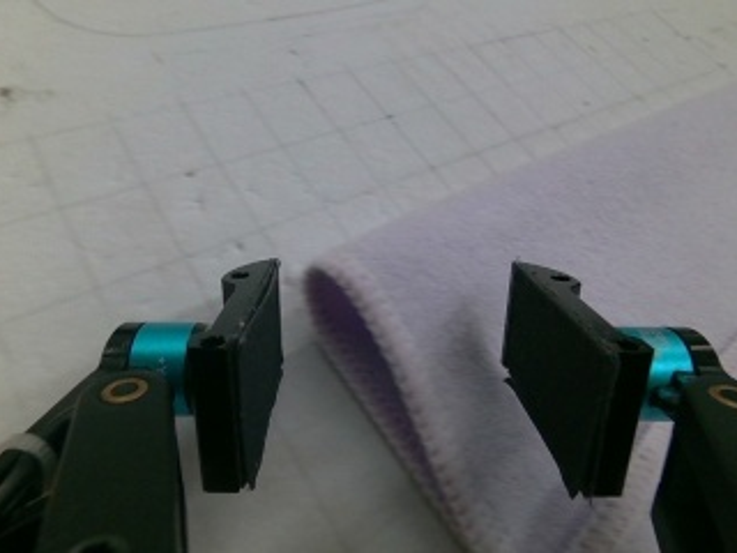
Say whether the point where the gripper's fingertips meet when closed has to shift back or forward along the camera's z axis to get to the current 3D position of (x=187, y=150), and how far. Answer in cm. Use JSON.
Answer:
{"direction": "forward", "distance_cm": 1.9}

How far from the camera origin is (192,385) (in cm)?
7.0

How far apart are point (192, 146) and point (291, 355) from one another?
0.066 meters

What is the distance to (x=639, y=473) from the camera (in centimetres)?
9.9

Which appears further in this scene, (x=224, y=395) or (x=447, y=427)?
(x=447, y=427)

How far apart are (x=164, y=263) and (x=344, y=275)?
0.046 meters

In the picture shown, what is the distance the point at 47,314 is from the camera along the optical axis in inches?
3.91

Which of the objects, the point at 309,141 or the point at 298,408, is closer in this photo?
the point at 298,408

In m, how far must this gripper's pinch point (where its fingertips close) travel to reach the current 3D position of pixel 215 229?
0.047

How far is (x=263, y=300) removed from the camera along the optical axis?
8.1cm

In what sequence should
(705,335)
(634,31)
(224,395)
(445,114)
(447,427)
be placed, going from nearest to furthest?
(224,395) → (447,427) → (705,335) → (445,114) → (634,31)

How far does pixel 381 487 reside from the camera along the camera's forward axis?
0.101 m

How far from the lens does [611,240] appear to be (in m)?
0.161

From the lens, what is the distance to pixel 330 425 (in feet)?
0.342

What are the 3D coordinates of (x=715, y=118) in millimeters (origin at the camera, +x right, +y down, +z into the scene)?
(151, -69, 224)

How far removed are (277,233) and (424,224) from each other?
3.7cm

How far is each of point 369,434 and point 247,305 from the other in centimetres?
4.5

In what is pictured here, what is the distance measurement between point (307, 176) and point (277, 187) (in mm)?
10

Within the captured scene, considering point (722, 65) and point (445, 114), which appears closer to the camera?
point (445, 114)

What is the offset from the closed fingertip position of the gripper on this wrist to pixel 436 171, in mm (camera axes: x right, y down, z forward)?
(16, -40, 42)

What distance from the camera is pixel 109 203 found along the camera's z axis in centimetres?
11.7

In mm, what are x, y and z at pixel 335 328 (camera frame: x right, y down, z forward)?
(-7, 10, 97)

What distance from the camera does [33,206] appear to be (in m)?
0.111

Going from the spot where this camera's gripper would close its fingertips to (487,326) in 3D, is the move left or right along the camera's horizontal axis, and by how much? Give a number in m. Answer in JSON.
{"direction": "right", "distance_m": 0.021}

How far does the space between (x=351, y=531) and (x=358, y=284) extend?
4.7 centimetres

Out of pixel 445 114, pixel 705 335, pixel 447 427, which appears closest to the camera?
pixel 447 427

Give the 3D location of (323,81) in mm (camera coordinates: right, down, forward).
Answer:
(-15, -64, 165)
